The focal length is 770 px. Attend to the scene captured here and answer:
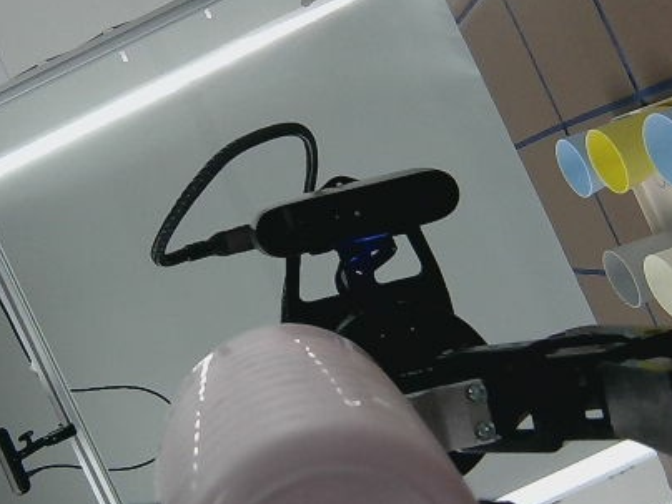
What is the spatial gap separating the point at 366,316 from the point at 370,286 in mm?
17

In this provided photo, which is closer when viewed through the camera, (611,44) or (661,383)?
(661,383)

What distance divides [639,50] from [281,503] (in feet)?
2.806

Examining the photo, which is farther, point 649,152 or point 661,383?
point 649,152

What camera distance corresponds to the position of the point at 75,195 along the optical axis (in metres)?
2.351

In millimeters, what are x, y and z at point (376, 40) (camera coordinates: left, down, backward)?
(-123, -649, -2407)

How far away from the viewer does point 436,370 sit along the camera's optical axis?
0.271 m

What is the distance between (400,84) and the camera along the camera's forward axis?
2421 millimetres

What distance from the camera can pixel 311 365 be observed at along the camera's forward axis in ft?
0.556

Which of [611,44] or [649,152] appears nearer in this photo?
[649,152]

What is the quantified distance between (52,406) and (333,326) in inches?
45.66

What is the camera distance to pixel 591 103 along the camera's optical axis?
1039mm

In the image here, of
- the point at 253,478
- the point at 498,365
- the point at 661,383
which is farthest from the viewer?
the point at 498,365

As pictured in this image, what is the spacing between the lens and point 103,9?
7.909ft

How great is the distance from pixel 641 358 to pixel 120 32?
1.241 metres

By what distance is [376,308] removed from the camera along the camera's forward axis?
11.90 inches

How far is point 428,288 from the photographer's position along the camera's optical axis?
0.304 meters

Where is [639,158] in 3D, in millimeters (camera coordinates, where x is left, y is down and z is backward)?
(-311, -96, -830)

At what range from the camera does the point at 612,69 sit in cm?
94.1

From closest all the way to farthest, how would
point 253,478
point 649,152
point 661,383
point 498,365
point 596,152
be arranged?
point 253,478, point 661,383, point 498,365, point 649,152, point 596,152

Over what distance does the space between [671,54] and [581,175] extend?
186 mm

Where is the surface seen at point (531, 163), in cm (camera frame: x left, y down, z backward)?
(-32.9, -14.9, -135.2)
